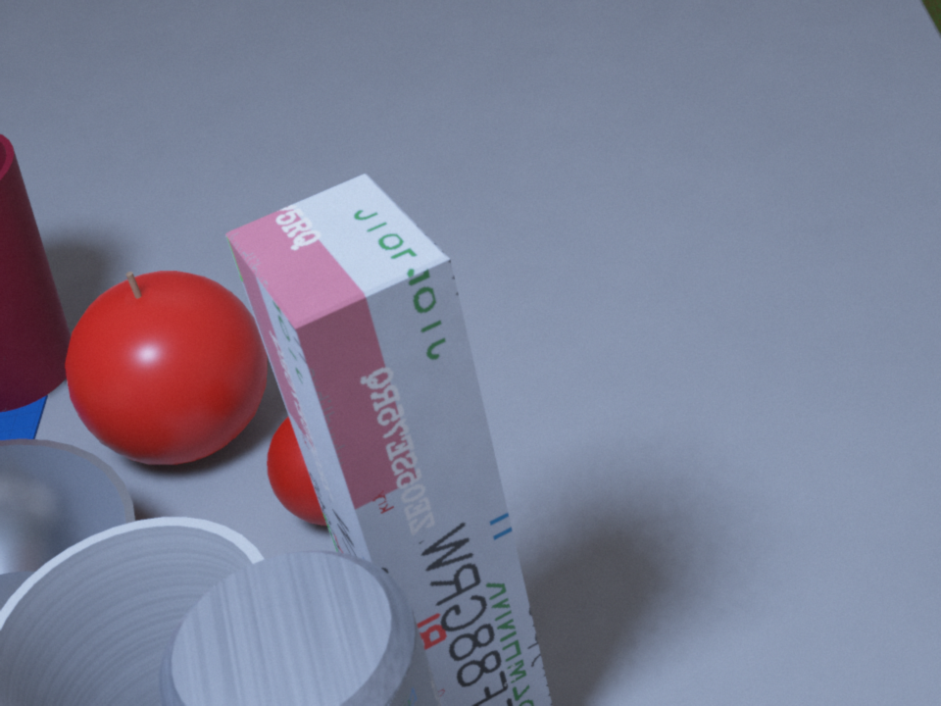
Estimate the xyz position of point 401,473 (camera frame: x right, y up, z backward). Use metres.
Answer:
(-0.016, -0.028, -0.320)

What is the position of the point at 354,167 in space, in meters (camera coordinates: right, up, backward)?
(-0.056, 0.090, -0.674)

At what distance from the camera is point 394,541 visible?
0.330 m

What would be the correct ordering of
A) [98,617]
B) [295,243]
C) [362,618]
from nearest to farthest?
[362,618], [295,243], [98,617]

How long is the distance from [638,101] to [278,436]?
291 millimetres

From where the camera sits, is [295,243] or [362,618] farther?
[295,243]

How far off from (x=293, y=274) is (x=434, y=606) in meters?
0.099

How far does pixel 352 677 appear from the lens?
267 millimetres

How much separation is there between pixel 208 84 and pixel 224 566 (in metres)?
0.461

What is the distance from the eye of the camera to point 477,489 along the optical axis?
33.4 centimetres

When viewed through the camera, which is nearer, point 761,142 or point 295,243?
point 295,243

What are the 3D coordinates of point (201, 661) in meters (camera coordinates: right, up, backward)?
(-0.054, -0.061, -0.277)

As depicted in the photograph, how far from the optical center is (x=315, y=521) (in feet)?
1.553

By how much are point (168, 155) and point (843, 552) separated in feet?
1.383

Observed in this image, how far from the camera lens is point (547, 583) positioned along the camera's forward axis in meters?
0.452

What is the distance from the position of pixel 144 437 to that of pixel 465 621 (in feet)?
0.596

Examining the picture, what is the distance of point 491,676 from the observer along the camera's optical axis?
1.226 feet

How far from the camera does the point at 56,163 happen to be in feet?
2.394

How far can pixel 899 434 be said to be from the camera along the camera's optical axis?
0.475 meters

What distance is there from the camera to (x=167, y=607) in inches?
14.85

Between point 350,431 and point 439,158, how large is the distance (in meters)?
0.377

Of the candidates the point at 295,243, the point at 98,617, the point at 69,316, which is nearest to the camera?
the point at 295,243

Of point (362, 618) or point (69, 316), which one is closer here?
point (362, 618)
